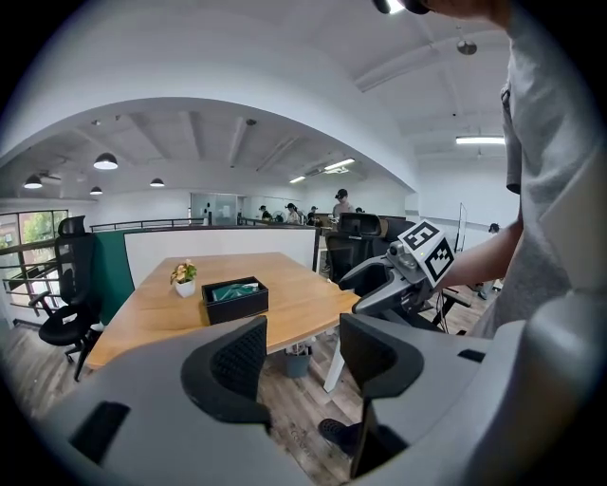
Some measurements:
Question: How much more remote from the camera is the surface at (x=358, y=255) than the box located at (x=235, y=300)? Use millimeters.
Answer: 613 millimetres.

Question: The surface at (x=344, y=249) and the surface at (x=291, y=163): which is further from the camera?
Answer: The surface at (x=291, y=163).

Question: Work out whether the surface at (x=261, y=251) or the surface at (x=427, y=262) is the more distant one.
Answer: The surface at (x=261, y=251).

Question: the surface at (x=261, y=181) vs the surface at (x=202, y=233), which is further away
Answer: The surface at (x=261, y=181).

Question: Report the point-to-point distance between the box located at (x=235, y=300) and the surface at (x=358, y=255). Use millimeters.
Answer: 877 millimetres.

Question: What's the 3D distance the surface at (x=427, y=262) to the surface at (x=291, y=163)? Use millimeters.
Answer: 6003 millimetres.

